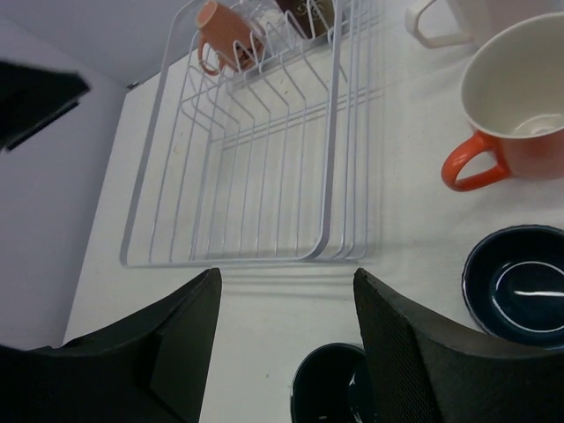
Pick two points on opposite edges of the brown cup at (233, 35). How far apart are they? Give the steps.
True size ~ 7.9 cm
Opposite edges: (200, 38), (254, 34)
Size in pixels = sqrt((254 - 200)**2 + (38 - 34)**2) = 54 px
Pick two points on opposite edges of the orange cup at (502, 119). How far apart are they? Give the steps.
True size ~ 10.2 cm
Opposite edges: (502, 32), (502, 179)
Size in pixels = 179 - 32 = 147 px
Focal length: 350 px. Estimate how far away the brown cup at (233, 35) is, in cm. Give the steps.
Depth = focal length * true size / size in pixels = 350 * 7.9 / 54 = 51.2 cm
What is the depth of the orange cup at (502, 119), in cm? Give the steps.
Depth = focal length * true size / size in pixels = 350 * 10.2 / 147 = 24.3 cm
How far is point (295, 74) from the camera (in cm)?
49.3
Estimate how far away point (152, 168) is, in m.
0.687
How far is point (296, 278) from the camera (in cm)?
39.6
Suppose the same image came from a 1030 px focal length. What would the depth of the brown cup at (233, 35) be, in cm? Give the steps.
Depth = focal length * true size / size in pixels = 1030 * 7.9 / 54 = 150.7 cm
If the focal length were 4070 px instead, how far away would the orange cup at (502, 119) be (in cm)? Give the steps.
Depth = focal length * true size / size in pixels = 4070 * 10.2 / 147 = 282.4 cm
